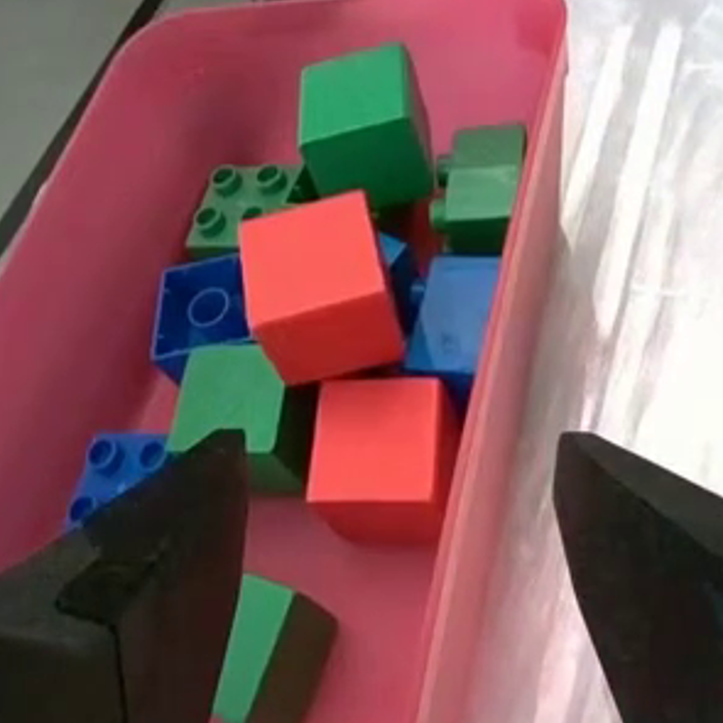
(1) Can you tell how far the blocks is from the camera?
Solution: 6.7 inches
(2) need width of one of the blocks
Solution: 1.2 inches
